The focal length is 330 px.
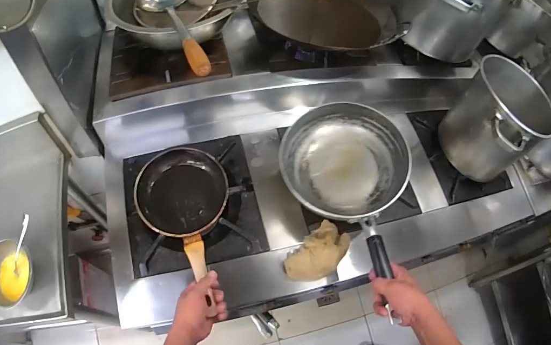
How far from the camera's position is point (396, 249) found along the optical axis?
40.39 inches

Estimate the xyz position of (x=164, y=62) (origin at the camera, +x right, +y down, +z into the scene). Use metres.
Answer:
(-0.289, -0.296, 0.807)

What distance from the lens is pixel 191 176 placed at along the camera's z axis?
4.647 feet

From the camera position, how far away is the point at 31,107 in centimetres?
55.6

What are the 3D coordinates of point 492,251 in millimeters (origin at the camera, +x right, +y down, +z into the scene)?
(1261, 422, 1591)

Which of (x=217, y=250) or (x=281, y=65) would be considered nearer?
(x=217, y=250)

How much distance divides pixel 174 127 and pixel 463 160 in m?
0.816

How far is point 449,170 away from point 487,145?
15.5cm

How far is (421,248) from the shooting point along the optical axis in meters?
1.031

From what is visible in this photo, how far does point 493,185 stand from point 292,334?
1040 millimetres

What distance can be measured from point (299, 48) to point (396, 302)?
2.509 feet

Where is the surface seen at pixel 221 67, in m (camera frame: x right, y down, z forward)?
(-0.136, -0.271, 0.814)

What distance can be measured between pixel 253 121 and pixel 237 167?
156mm

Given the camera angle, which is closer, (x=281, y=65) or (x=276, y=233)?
(x=276, y=233)

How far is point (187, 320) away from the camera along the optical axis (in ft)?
1.692

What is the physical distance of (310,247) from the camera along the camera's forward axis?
2.219 ft

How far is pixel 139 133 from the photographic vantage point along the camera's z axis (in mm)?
847

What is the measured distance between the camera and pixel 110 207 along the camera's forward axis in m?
0.728

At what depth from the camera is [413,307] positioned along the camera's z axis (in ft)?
1.539

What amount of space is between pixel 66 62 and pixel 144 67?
222 millimetres
